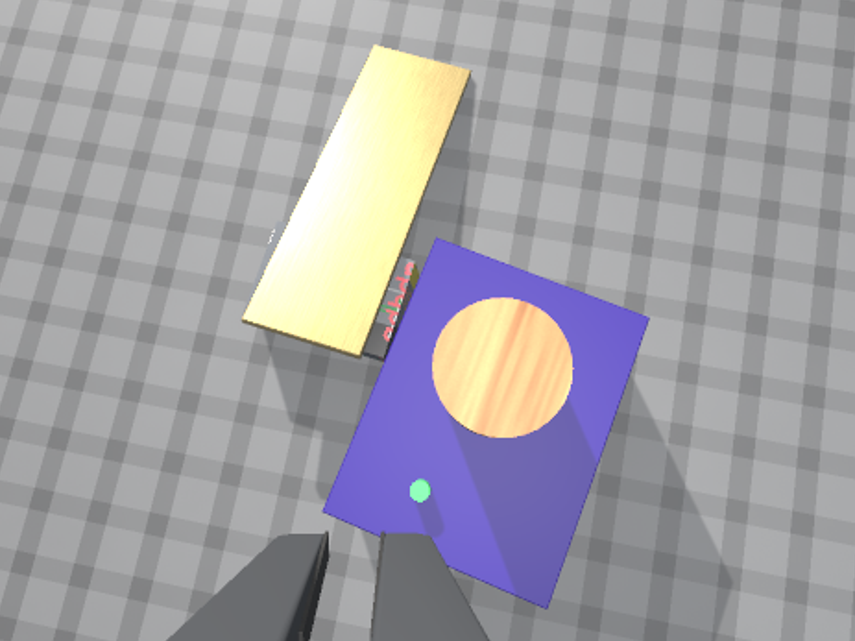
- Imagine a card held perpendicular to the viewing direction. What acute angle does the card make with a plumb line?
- ~80 degrees.
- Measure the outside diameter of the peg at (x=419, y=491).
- ~0.7 centimetres.
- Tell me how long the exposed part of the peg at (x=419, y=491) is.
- ~0.8 centimetres.
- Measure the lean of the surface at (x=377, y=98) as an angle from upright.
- ~75 degrees.
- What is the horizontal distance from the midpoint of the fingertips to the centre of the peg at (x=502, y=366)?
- ~4.9 centimetres.
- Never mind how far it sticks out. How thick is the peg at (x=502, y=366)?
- ~4.5 centimetres.
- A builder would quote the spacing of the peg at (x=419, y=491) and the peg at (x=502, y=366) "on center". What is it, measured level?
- ~5.0 centimetres.
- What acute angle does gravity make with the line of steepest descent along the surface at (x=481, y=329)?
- ~90 degrees.
